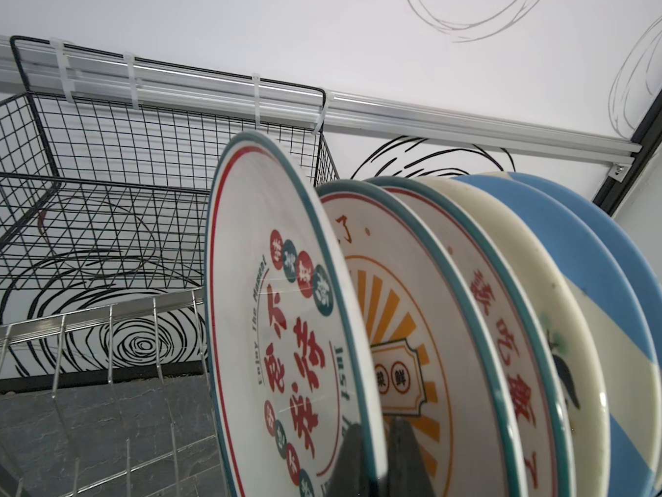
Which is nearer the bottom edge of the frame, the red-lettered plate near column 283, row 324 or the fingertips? the fingertips
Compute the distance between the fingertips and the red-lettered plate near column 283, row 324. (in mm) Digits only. 80
